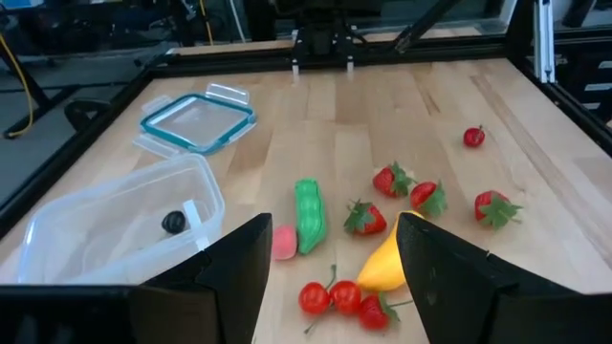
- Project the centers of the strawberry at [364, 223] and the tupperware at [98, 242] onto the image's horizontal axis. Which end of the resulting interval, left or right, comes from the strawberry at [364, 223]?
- right
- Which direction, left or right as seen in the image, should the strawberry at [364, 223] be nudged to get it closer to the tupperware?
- left
